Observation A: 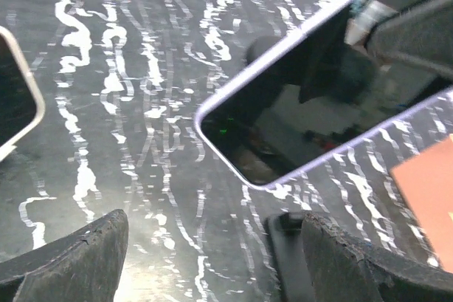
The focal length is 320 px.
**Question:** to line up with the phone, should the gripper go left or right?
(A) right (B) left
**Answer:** (A)

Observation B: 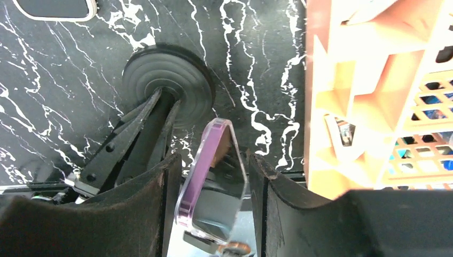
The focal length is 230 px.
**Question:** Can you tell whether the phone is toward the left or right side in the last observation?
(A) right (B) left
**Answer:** (B)

